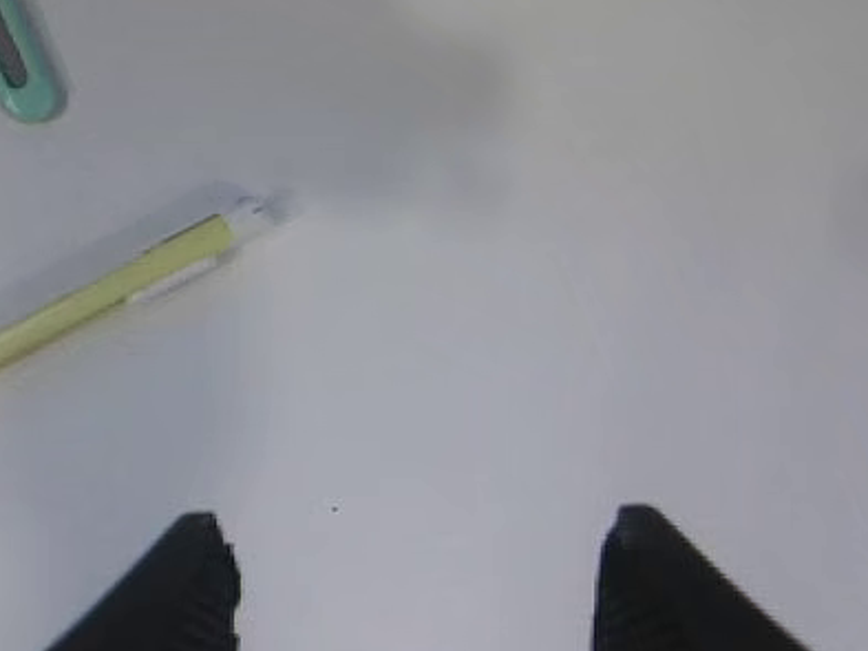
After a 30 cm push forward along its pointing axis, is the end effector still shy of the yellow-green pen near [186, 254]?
No.
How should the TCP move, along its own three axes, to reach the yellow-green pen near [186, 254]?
Left by 2.3 in, down by 1.5 in and forward by 7.4 in.
